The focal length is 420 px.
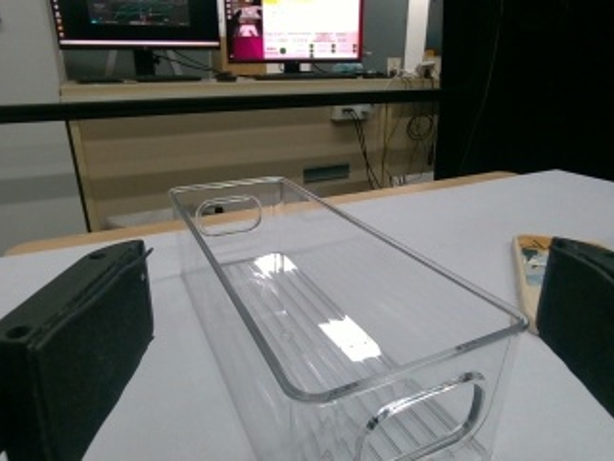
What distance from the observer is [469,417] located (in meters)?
0.16

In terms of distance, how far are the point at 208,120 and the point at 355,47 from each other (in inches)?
34.42

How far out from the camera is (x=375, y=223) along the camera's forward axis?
1.532 feet

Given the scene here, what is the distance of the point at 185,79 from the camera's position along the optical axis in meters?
1.60

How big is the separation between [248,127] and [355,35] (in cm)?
77.7

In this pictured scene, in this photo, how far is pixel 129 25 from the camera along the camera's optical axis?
1.58 meters

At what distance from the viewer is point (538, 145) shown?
1614mm

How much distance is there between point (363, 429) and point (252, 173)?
1.52 m

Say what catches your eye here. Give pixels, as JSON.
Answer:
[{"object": "clear plastic bin", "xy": [428, 279]}]

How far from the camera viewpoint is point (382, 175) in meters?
1.89

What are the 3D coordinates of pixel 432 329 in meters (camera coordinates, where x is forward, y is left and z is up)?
(0.207, -0.062, -0.049)

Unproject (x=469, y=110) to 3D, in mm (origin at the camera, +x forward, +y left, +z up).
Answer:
(1542, -599, 444)

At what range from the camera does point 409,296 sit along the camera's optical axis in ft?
0.72

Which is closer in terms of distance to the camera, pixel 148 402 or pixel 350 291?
pixel 148 402

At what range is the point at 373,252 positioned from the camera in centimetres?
24.3

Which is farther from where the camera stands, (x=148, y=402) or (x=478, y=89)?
(x=478, y=89)

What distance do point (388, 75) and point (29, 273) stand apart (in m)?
1.72

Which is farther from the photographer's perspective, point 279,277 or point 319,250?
point 279,277
